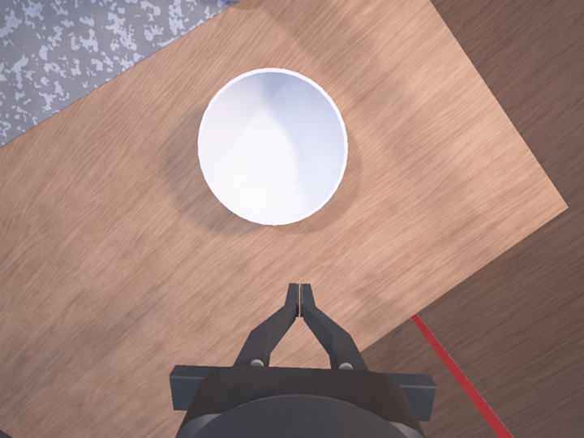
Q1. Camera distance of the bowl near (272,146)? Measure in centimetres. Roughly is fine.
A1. Along the camera's viewing axis, the bowl near (272,146) is 27 cm out.

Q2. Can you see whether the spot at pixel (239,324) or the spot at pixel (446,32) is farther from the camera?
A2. For the spot at pixel (239,324) versus the spot at pixel (446,32), the deeper object is the spot at pixel (239,324).

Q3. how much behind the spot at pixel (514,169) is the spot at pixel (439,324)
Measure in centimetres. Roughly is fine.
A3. The spot at pixel (439,324) sits deeper in the scene than the spot at pixel (514,169), by 112 cm.

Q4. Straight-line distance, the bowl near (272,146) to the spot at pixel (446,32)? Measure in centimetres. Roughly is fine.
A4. A straight line from the bowl near (272,146) to the spot at pixel (446,32) would be 22 cm long.

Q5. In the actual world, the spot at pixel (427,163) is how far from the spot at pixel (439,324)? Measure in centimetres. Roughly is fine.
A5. The estimated distance from the spot at pixel (439,324) to the spot at pixel (427,163) is 153 cm.

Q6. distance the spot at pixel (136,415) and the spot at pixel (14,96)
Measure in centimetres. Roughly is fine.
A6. The Euclidean distance from the spot at pixel (136,415) to the spot at pixel (14,96) measures 50 cm.

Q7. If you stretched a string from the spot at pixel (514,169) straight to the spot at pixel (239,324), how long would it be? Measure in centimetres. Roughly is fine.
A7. The 3D distance between the spot at pixel (514,169) and the spot at pixel (239,324) comes to 41 cm.

